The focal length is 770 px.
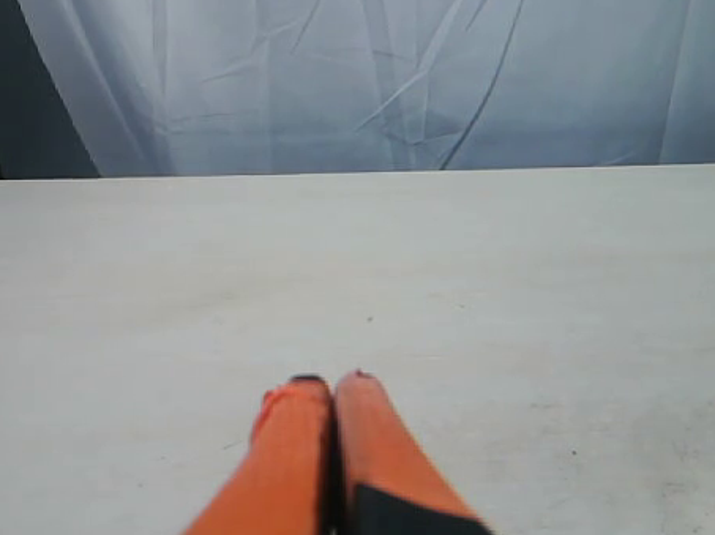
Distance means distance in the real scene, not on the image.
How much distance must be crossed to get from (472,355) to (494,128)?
37.8 cm

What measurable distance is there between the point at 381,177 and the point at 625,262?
22.4 cm

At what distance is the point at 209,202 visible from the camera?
0.641m

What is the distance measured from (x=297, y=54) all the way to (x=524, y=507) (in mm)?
494

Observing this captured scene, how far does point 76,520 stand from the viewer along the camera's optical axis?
0.357 meters

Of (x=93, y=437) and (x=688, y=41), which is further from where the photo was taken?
(x=688, y=41)

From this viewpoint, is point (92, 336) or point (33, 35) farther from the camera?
point (33, 35)

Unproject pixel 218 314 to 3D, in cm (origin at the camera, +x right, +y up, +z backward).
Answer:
(-9.0, -3.0, -49.9)

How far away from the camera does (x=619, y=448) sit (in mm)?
406

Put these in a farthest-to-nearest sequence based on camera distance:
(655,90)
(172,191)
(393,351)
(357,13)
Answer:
(655,90) → (357,13) → (172,191) → (393,351)

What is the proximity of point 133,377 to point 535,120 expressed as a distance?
504mm

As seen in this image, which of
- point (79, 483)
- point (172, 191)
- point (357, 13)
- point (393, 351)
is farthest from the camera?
point (357, 13)

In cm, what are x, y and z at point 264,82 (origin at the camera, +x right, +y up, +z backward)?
(-9.0, 17.8, -73.9)

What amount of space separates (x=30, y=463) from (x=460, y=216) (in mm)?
368

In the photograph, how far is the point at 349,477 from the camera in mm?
91

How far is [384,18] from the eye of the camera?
2.367 feet

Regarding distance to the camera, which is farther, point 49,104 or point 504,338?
point 49,104

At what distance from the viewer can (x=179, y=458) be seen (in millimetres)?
391

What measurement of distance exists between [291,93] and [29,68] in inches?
10.94

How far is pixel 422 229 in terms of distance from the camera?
1.987 ft

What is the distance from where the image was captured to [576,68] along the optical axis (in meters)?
0.760

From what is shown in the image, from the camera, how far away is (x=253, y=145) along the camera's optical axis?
2.522ft

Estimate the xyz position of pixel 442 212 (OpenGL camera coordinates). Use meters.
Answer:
(0.069, 0.045, -0.634)
